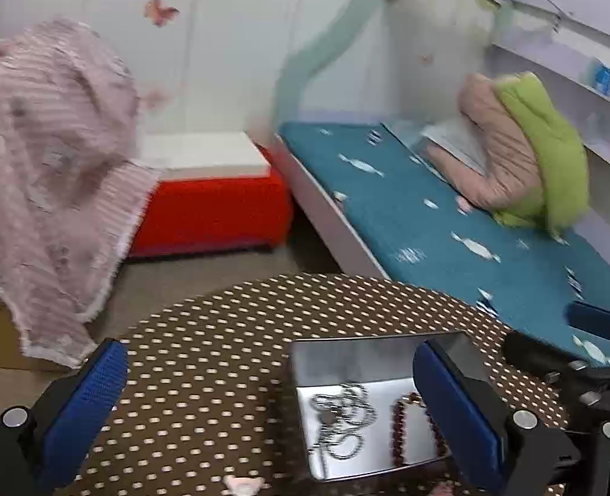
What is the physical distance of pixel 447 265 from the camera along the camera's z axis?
3.040 feet

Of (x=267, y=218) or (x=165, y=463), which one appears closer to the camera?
(x=165, y=463)

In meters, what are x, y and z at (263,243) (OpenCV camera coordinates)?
(-0.161, -0.018, 1.390)

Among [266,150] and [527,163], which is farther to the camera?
[266,150]

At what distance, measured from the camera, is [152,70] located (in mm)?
1116

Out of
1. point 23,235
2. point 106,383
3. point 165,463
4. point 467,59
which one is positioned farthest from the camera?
point 467,59

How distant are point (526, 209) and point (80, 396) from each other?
1407 mm

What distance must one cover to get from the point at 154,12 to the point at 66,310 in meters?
1.009

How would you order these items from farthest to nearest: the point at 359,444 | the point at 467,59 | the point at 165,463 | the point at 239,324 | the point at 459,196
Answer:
the point at 467,59 > the point at 459,196 > the point at 239,324 > the point at 359,444 > the point at 165,463

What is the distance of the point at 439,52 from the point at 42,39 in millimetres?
1661

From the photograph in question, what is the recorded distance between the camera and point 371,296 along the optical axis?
0.364m

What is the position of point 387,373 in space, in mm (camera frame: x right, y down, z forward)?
(68, 101, 275)

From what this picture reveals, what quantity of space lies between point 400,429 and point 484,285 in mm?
765

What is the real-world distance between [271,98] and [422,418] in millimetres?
1364

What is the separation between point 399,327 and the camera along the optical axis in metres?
0.339

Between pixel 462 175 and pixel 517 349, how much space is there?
4.175 ft

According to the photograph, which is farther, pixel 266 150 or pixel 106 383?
pixel 266 150

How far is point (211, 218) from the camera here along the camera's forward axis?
1209 mm

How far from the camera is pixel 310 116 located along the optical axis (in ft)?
4.893

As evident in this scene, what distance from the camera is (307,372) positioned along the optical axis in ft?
0.811

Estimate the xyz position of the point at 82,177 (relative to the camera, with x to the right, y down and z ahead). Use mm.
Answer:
(-586, -188, 817)

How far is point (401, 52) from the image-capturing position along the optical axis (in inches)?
56.82

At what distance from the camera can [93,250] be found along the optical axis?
81.4 cm
